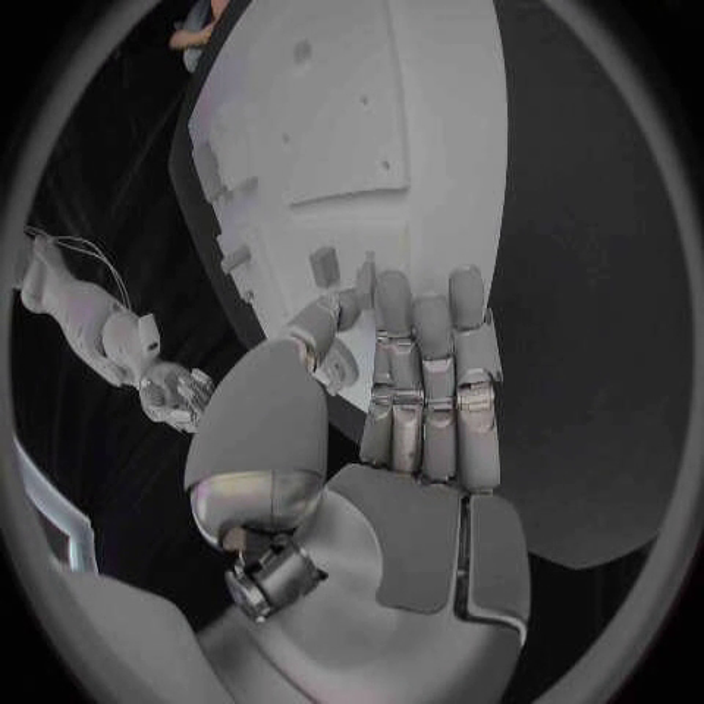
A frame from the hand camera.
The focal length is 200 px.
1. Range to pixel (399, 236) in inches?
4.7
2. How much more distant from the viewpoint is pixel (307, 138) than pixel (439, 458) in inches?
0.8
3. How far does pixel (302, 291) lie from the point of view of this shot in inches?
8.5
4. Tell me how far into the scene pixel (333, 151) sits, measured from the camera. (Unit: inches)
4.0
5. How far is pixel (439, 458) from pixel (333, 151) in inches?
5.9
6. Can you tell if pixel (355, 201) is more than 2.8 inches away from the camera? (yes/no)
Yes.
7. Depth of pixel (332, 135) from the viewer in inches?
3.8
